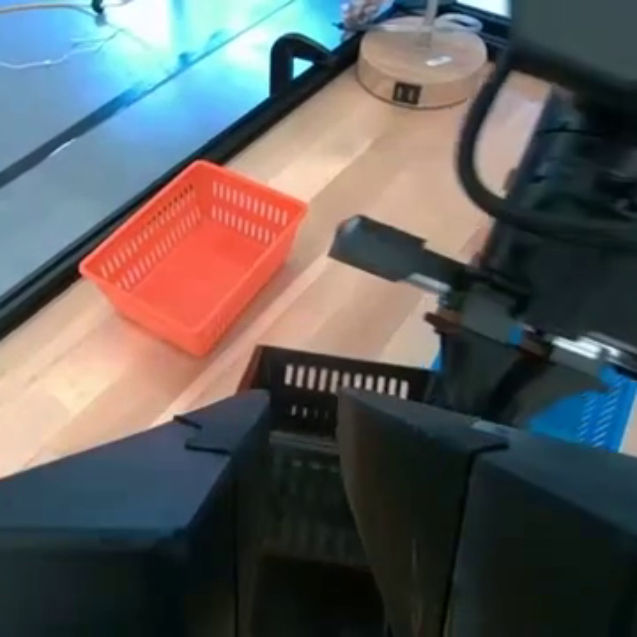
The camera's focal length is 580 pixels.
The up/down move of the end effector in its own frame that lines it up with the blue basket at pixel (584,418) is 141 millimetres down.
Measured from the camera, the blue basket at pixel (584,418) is 393 millimetres away.
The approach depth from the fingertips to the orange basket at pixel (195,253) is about 395 millimetres.
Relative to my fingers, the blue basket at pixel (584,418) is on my right.
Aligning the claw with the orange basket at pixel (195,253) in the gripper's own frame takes 56 millimetres to the left and 59 millimetres down.
